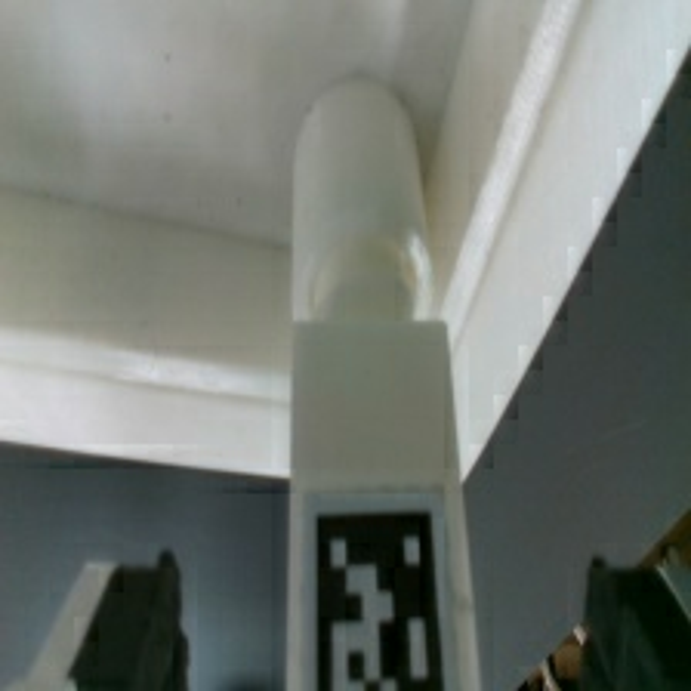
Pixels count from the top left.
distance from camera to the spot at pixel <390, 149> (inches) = 4.3
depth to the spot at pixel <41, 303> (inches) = 4.5
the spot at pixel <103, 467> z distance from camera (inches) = 7.4
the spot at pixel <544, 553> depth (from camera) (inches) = 9.9
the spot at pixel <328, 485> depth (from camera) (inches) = 3.3
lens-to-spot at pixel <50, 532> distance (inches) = 8.2
